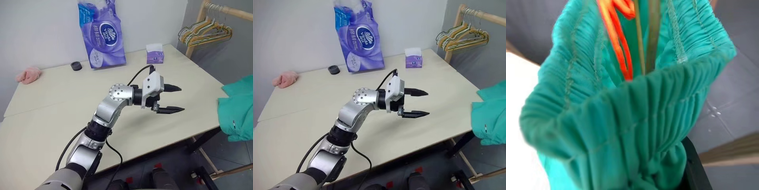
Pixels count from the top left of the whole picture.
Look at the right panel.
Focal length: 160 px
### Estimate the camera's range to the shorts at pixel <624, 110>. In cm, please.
5.8 cm

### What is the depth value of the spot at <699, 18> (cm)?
10.0 cm

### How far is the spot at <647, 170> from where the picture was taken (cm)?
6.3 cm

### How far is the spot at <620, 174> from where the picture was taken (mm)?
59 mm

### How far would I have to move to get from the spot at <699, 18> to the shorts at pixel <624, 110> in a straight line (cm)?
8.4 cm

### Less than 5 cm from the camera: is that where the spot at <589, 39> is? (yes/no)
No

